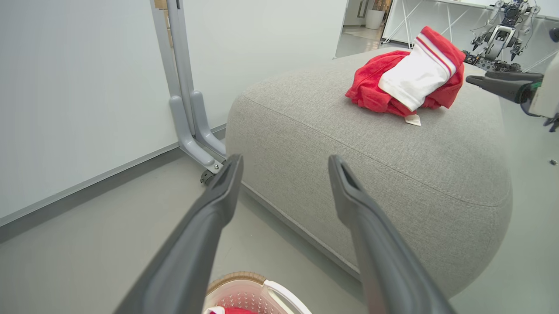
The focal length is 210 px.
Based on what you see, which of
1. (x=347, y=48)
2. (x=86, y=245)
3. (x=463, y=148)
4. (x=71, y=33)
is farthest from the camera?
(x=347, y=48)

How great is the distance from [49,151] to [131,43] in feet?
1.022

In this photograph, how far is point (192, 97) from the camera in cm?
66.8

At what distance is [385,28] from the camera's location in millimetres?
3492

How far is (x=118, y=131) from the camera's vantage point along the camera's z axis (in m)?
0.557

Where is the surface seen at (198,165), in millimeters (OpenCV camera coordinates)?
(-281, 50, 735)

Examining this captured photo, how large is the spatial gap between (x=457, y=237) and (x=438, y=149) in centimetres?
12.5

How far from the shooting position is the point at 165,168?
2.327ft

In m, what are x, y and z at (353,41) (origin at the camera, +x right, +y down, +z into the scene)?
(1.195, -1.777, 3.458)

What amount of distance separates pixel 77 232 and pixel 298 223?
0.547 meters

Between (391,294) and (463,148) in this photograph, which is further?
(463,148)

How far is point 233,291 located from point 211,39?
65.8 cm

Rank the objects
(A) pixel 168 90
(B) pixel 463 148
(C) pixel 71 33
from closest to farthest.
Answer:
(B) pixel 463 148
(C) pixel 71 33
(A) pixel 168 90

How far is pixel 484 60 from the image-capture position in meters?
2.168

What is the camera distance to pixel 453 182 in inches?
11.12

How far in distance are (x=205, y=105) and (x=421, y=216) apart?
2.223 ft

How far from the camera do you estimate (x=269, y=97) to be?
445mm

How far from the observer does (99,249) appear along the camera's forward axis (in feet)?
1.568

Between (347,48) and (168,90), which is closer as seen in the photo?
(168,90)

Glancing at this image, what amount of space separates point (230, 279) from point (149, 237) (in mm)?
310

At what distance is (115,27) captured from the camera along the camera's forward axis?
458mm

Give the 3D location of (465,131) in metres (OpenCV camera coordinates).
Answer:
(0.322, -0.033, 0.362)
